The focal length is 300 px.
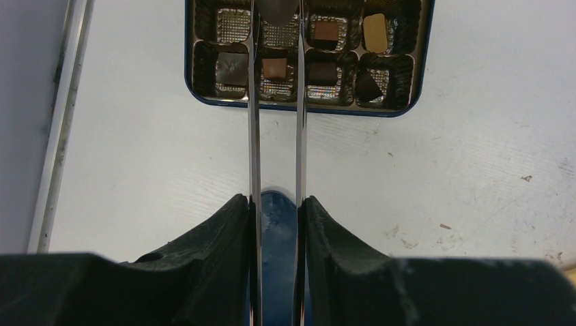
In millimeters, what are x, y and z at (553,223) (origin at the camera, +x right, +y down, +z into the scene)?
(274, 62, 301)

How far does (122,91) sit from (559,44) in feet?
1.358

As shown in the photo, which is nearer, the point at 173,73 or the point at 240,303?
the point at 240,303

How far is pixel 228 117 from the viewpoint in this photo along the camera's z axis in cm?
28.8

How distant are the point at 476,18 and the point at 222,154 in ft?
0.882

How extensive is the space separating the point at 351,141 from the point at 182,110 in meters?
0.167

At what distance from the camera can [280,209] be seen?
0.982 ft

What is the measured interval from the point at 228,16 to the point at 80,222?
0.260 metres

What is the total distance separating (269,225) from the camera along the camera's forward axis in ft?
0.992

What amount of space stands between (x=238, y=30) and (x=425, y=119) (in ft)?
0.637

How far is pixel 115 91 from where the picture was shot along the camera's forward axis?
0.286 metres

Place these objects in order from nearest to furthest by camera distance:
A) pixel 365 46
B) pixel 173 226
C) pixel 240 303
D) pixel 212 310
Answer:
pixel 212 310 < pixel 240 303 < pixel 365 46 < pixel 173 226

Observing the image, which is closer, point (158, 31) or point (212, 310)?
point (212, 310)

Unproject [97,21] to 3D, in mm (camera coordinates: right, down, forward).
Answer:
(-180, -134, 276)

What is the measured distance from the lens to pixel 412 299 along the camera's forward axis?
0.030 meters

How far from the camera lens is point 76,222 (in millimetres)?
309

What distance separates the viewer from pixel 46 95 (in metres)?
0.298

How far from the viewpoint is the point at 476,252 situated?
30.7 centimetres

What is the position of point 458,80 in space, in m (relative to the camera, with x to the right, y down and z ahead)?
(0.161, -0.079, 0.279)

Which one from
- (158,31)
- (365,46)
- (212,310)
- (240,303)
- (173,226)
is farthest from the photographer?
(173,226)

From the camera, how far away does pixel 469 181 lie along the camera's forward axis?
29.5 centimetres

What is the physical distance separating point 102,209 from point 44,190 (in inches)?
2.73
